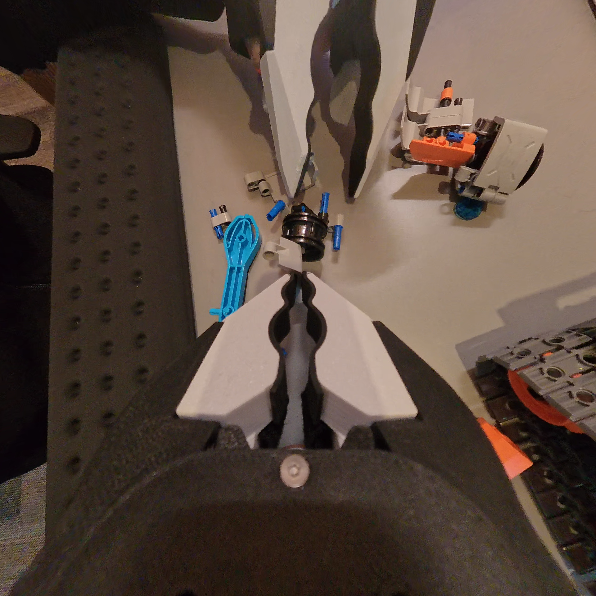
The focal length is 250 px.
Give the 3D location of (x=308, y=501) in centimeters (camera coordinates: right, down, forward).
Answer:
(0.2, 3.7, 4.5)

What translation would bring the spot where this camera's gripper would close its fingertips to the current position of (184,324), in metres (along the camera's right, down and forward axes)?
(-0.077, 0.033, 0.016)

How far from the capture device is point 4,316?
19.9 centimetres

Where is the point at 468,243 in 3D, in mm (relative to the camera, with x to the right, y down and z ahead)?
(114, -36, 167)

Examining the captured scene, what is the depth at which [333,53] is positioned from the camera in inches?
6.47

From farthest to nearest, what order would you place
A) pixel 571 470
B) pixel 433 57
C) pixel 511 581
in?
1. pixel 433 57
2. pixel 571 470
3. pixel 511 581

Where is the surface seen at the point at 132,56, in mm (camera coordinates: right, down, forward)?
(-143, -207, 215)

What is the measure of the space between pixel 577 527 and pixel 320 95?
12.58 inches

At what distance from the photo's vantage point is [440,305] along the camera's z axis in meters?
0.162

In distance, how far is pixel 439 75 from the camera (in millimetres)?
197

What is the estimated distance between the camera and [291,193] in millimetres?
152

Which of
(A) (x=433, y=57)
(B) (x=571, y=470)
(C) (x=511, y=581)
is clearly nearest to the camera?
(C) (x=511, y=581)

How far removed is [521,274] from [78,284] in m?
0.295

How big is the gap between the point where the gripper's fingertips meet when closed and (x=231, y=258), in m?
0.055

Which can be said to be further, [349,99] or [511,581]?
[349,99]

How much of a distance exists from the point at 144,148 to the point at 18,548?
1.513 m

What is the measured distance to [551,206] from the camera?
0.543ft

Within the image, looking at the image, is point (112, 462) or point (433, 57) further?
point (433, 57)

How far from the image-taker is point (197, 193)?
0.202 metres

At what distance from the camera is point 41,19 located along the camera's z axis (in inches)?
8.28

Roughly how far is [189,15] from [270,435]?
1.108 feet

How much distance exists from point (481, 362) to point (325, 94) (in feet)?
0.751

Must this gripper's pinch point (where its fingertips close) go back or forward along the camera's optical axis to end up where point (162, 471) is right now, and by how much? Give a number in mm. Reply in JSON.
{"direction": "back", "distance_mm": 103}

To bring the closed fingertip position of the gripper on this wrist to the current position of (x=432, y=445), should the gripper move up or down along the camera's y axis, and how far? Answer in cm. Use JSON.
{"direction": "down", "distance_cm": 4.9}

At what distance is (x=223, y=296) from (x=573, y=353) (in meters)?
0.181

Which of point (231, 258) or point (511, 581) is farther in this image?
point (231, 258)

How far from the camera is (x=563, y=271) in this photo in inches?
6.15
